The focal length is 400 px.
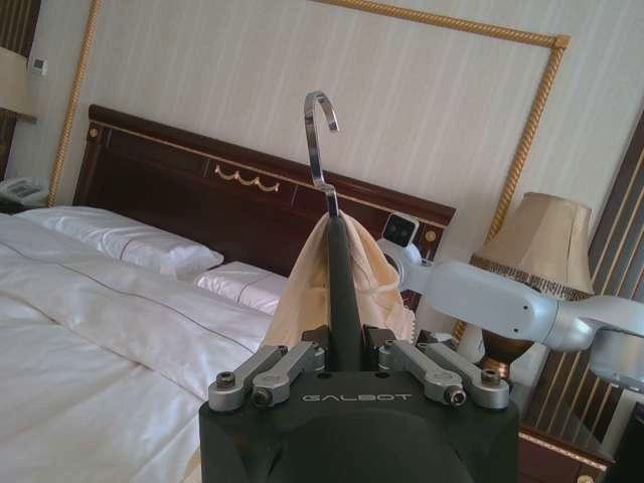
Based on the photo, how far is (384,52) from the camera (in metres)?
1.820

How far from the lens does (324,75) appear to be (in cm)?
188.9

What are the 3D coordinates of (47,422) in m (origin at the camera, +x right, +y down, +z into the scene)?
(-0.437, 0.277, 0.620)

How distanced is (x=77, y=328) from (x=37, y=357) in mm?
145

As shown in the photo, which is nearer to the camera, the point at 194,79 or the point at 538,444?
the point at 538,444

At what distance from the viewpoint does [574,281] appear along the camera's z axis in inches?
50.94

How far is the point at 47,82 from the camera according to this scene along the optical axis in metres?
2.279

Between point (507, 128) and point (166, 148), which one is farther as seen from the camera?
point (166, 148)

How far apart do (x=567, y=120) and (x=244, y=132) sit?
4.807ft

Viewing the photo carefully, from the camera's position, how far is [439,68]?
1.766 m

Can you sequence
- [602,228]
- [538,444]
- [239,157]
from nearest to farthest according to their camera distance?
[538,444] → [602,228] → [239,157]

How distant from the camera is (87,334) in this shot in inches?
35.41

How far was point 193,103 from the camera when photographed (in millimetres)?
2058

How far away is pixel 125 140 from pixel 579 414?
2519 millimetres

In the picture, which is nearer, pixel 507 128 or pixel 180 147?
pixel 507 128

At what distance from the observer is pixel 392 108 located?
71.58 inches

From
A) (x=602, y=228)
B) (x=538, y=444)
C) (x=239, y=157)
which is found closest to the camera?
(x=538, y=444)

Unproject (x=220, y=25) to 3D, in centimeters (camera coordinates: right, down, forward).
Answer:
(-52.8, -113.0, 201.1)

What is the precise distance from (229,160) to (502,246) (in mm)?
1300

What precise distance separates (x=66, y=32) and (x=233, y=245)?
5.262ft

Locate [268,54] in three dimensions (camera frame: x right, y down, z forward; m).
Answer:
(-0.278, -0.951, 1.955)

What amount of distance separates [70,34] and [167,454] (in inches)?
99.04

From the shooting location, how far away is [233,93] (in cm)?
200.3
